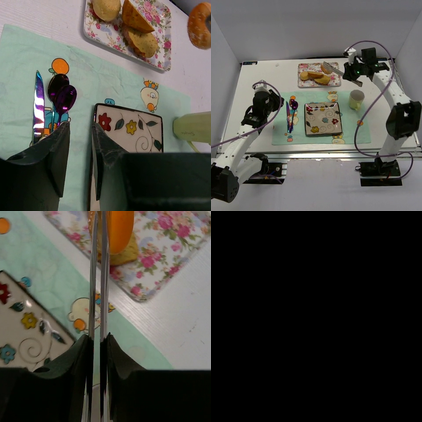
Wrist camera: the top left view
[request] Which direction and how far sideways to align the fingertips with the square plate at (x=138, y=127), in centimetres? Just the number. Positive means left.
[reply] -12.7
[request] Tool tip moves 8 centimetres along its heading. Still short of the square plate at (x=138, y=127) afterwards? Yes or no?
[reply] Yes.
